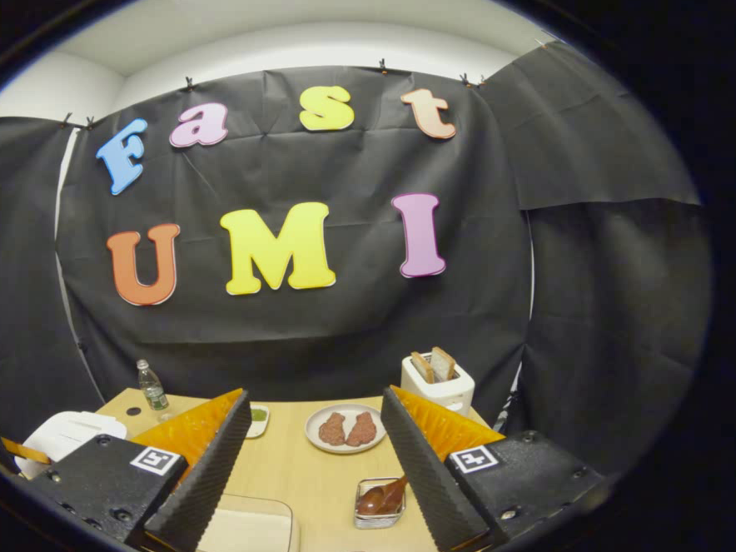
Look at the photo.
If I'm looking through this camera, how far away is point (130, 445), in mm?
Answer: 45 millimetres
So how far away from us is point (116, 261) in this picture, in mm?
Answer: 620 millimetres
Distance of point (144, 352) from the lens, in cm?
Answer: 67.0 centimetres
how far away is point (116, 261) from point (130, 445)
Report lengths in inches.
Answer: 38.2 inches
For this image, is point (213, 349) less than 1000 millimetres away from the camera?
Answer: yep
